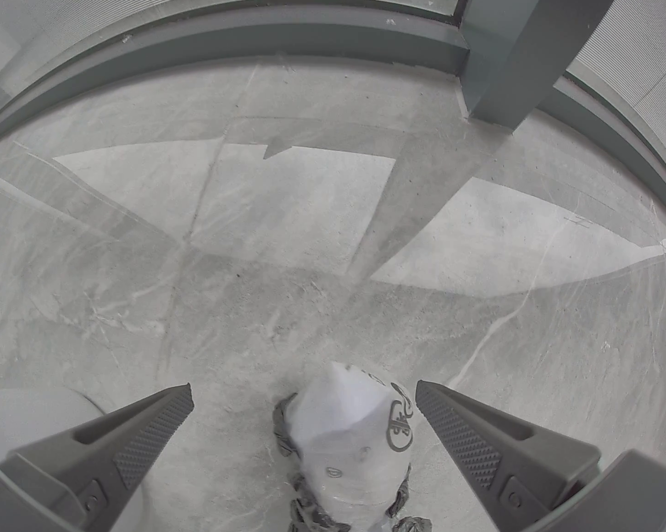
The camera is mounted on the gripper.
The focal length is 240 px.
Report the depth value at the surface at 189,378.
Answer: 161 millimeters
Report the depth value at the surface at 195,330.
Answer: 170 millimeters
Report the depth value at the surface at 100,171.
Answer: 197 millimeters
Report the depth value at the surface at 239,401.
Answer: 161 millimeters
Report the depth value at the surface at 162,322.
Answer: 169 millimeters
